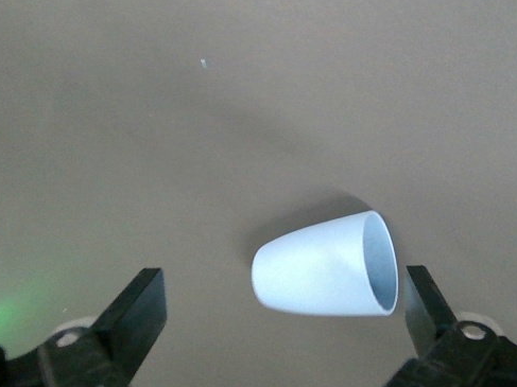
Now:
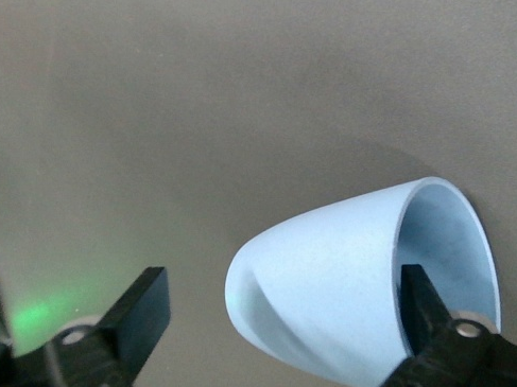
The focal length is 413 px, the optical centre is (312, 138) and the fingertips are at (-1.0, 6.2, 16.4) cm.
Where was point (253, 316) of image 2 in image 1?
[277, 305]
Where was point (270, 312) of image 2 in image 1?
[287, 302]
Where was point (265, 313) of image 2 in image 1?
[284, 302]
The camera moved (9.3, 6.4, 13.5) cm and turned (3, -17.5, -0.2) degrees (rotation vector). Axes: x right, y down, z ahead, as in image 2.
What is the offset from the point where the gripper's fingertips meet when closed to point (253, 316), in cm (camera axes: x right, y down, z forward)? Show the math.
Same point in image 1: (277, 305)
Lens distortion: small
Corrected for the turn = (277, 305) rotated by (-3, 17.5, 0.2) degrees = (405, 335)
Shift in x = 405 - 253 = 152 px
Pixels from centre = 405 - 312 = 93 px
Depth = (focal length * move right - pixels from centre * move ahead) / shift = (413 * 9.3 - 93 * 13.5) / 152 = (3840.9 - 1255.5) / 152 = 2585.4 / 152 = 17.0 cm
Right of the camera = (x - centre x) * depth / focal length = (253 - 312) * 17.0 / 413 = -2.4 cm
Down from the camera = (y - centre y) * depth / focal length = (316 - 138) * 17.0 / 413 = 7.3 cm
Offset = (right, down, depth) - fingertips = (-2.4, 7.3, 17.0) - (-1.0, 6.2, 16.4) = (-1.4, 1.1, 0.6) cm
Would closing now pinch that exact spot? maybe
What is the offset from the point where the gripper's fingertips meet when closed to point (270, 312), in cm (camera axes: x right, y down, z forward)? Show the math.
Same point in image 1: (287, 302)
Lens distortion: small
Corrected for the turn = (287, 302) rotated by (-3, 17.5, 0.2) degrees = (416, 333)
Shift in x = 416 - 270 = 146 px
Pixels from centre = 416 - 312 = 104 px
Depth = (focal length * move right - pixels from centre * move ahead) / shift = (413 * 9.3 - 104 * 13.5) / 146 = (3840.9 - 1404) / 146 = 2436.9 / 146 = 16.7 cm
Right of the camera = (x - centre x) * depth / focal length = (270 - 312) * 16.7 / 413 = -1.7 cm
Down from the camera = (y - centre y) * depth / focal length = (312 - 138) * 16.7 / 413 = 7.0 cm
Offset = (right, down, depth) - fingertips = (-1.7, 7.0, 16.7) - (-1.0, 6.2, 16.4) = (-0.7, 0.8, 0.3) cm
Would closing now pinch that exact spot? yes
